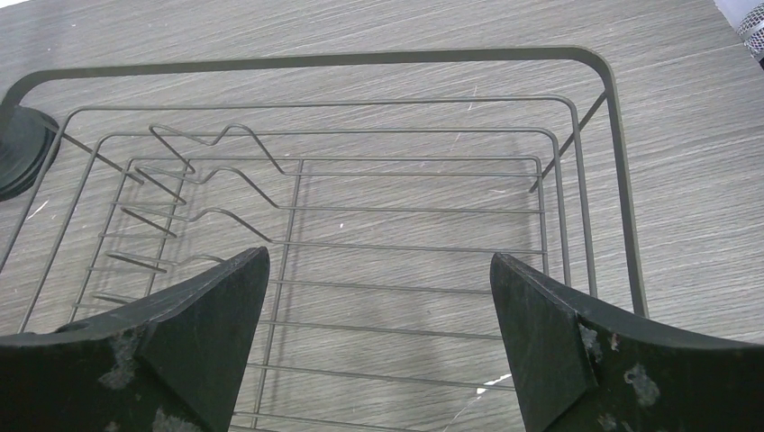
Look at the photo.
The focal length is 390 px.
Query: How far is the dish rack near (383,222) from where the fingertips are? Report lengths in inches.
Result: Approximately 6.9 inches
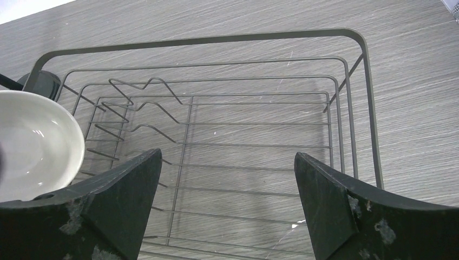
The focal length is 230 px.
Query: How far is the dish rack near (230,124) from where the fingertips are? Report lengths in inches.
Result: Approximately 7.7 inches
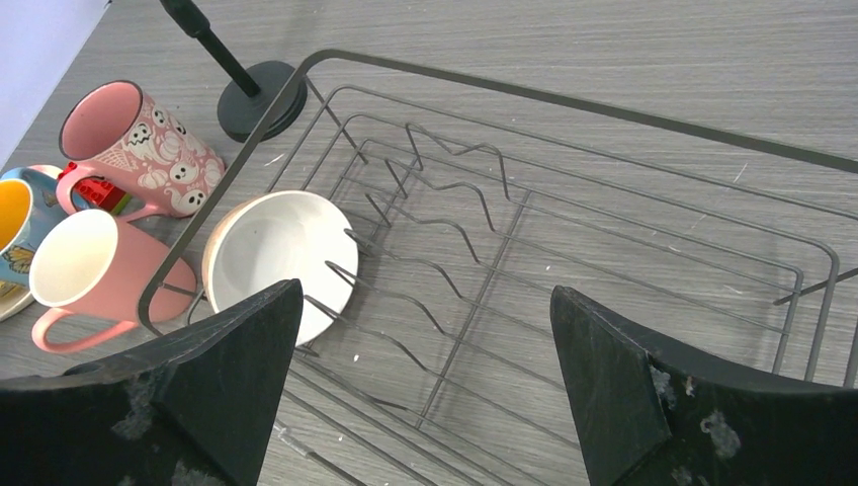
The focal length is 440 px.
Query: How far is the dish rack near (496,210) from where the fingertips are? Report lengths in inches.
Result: Approximately 9.8 inches
